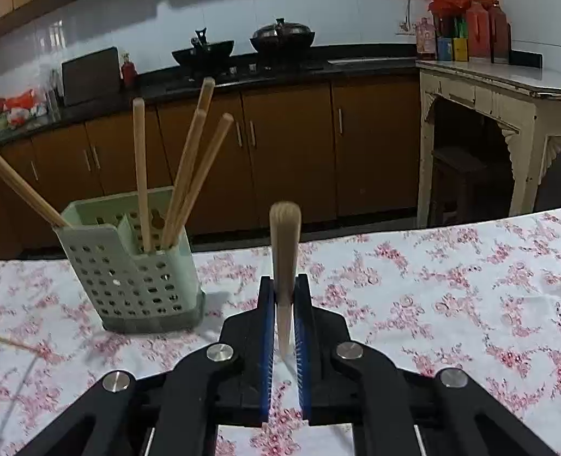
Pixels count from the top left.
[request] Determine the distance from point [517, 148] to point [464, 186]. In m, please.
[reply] 0.386 meters
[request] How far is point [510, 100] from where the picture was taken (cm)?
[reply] 67.4 centimeters
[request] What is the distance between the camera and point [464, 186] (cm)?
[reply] 107.5 centimeters
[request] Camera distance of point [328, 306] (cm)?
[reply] 37.0 centimeters
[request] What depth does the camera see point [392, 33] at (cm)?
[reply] 167.0 centimeters
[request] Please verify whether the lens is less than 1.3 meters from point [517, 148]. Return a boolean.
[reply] true
